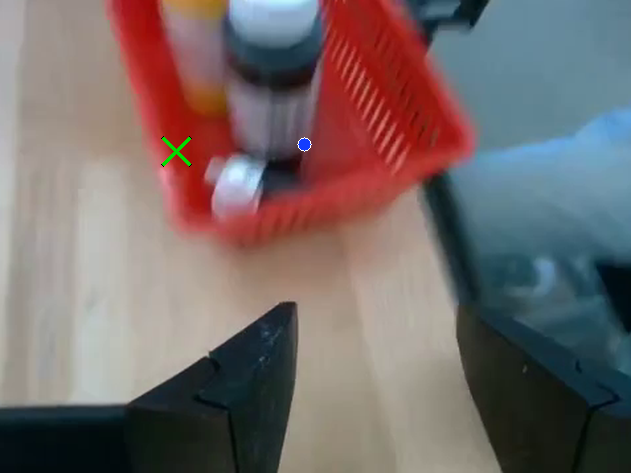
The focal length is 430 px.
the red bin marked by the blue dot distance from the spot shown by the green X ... 2.0 in.
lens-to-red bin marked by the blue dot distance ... 7.2 in.
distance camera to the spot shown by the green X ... 6.7 in.
